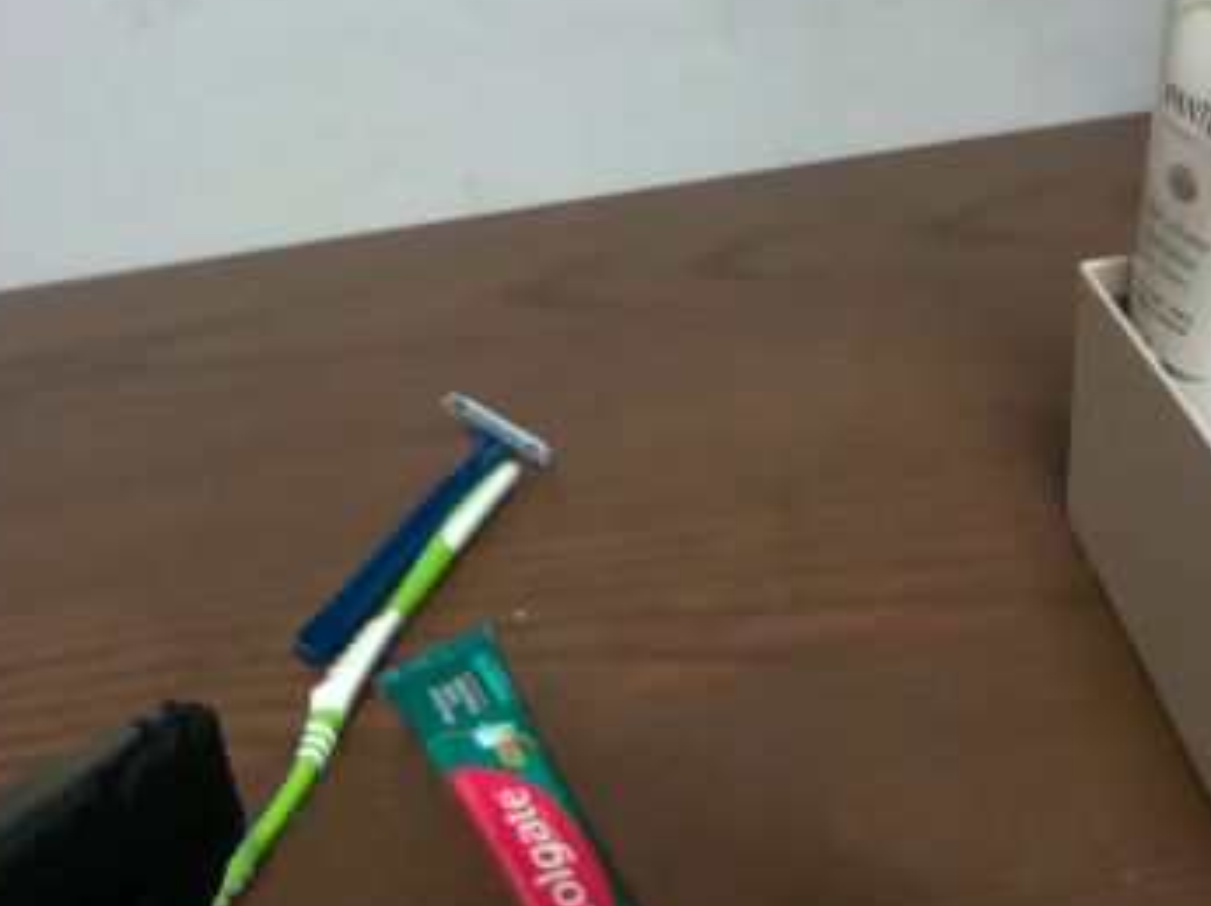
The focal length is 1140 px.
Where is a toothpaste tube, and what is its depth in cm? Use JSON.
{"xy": [449, 694], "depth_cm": 31.3}
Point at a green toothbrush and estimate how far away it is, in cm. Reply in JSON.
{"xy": [341, 683], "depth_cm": 32.2}
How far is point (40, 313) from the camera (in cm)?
57.1
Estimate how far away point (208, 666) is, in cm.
34.9
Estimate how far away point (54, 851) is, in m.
0.073
